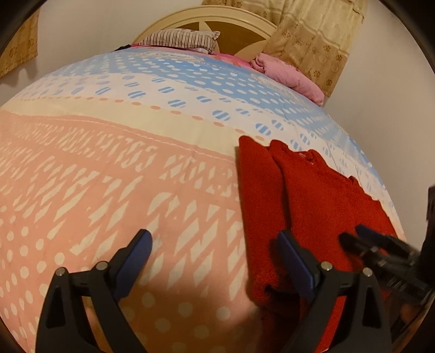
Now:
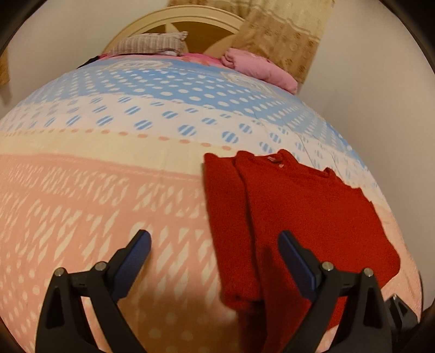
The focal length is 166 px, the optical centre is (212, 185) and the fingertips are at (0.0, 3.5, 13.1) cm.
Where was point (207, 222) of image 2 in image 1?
[238, 204]
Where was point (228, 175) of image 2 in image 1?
[264, 160]
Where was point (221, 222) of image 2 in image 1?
[255, 205]
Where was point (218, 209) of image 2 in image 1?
[253, 191]
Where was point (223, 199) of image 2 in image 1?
[258, 181]
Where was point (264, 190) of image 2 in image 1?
[297, 180]
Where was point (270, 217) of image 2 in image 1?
[303, 207]
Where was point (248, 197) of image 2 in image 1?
[284, 183]
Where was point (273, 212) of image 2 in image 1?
[306, 203]
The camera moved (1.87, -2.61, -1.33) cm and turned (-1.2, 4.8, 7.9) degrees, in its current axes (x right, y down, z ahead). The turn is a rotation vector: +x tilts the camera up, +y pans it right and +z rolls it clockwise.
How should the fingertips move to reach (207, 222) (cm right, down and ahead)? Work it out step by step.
Same point in image 1: (238, 204)
Lens distortion: small
With the camera's turn undone = (238, 204) rotated by (1.2, -4.8, -7.9) degrees = (226, 198)
Shift in y = 198 − 222 = -24 px
Pixels from centre = 198 − 185 = 13 px
Depth = (focal length × move down − pixels from centre × move ahead) ÷ shift = (166 × (-2.61) − 13 × (-1.33)) ÷ (-24) = (-433.26 − (-17.29)) ÷ (-24) = -415.97 ÷ (-24) = 17.3 cm
Right of the camera = (x − centre x) × depth ÷ focal length = (207 − 212) × 17.3 ÷ 166 = -0.5 cm
Down from the camera = (y − centre y) × depth ÷ focal length = (222 − 185) × 17.3 ÷ 166 = 3.9 cm
Offset = (right, down, depth) − fingertips = (-0.5, 3.9, 17.3) − (0.0, 3.5, 13.1) = (-0.5, 0.4, 4.2) cm
If I closed now, would that point be between the fingertips? no
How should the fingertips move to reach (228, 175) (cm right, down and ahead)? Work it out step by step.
Same point in image 1: (264, 160)
Lens distortion: small
With the camera's turn undone = (264, 160) rotated by (1.2, -4.8, -7.9) degrees = (245, 151)
Shift in y = 151 − 175 = -24 px
Pixels from centre = 151 − 185 = -34 px
Depth = (focal length × move down − pixels from centre × move ahead) ÷ shift = (166 × (-2.61) − (-34) × (-1.33)) ÷ (-24) = (-433.26 − 45.22) ÷ (-24) = -478.48 ÷ (-24) = 19.9 cm
Right of the camera = (x − centre x) × depth ÷ focal length = (228 − 212) × 19.9 ÷ 166 = 1.9 cm
Down from the camera = (y − centre y) × depth ÷ focal length = (175 − 185) × 19.9 ÷ 166 = -1.2 cm
Offset = (right, down, depth) − fingertips = (1.9, -1.2, 19.9) − (0.0, 3.5, 13.1) = (1.9, -4.7, 6.8) cm
If I closed now, would that point be between the fingertips? no
